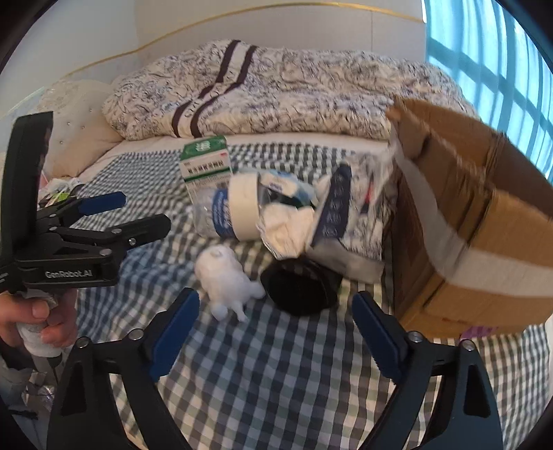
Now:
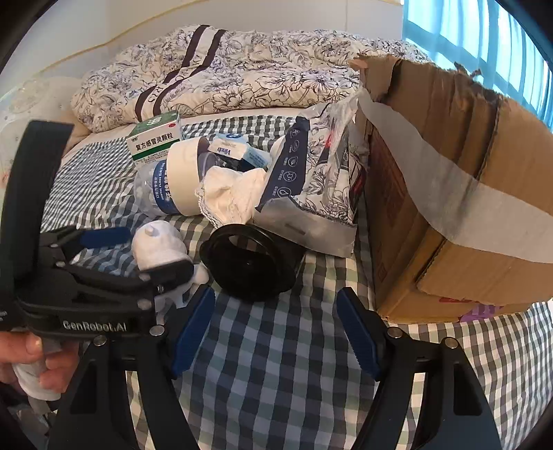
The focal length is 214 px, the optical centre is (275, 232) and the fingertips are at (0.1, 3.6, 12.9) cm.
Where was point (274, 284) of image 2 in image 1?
[321, 305]
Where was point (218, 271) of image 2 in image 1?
[274, 291]
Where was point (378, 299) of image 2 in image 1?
[396, 317]
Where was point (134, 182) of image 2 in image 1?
[189, 204]
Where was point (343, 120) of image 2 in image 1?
[381, 179]
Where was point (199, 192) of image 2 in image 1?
[261, 226]
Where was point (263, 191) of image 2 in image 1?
[315, 230]
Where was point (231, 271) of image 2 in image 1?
[285, 292]
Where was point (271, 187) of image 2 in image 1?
[321, 227]
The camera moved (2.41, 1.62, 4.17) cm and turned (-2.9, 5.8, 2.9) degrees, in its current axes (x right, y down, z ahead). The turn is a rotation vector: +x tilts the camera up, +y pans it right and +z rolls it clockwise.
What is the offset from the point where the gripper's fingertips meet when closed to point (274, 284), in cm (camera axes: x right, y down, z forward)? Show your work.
In image 1: (321, 305)
Lens distortion: too large to triangulate
Depth ≈ 13.7 cm
Right of the camera = (x − centre x) × depth / focal length = (274 − 275) × 13.7 / 214 = -0.1 cm
Down from the camera = (y − centre y) × depth / focal length = (284 − 232) × 13.7 / 214 = 3.3 cm
Offset = (right, down, depth) − fingertips = (-0.1, 3.3, 13.7) − (0.1, 3.6, 12.9) = (-0.2, -0.3, 0.8) cm
If I closed now, would that point be between the fingertips? maybe
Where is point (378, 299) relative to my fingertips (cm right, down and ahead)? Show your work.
In image 1: (396, 317)
Lens distortion: too large to triangulate
Depth ≈ 12.7 cm
Right of the camera ≈ 6.9 cm
Down from the camera ≈ 4.5 cm
Offset = (right, down, depth) − fingertips = (6.9, 4.5, 12.7) − (0.1, 3.6, 12.9) = (6.8, 0.9, -0.2) cm
If I closed now, would that point be between the fingertips? no
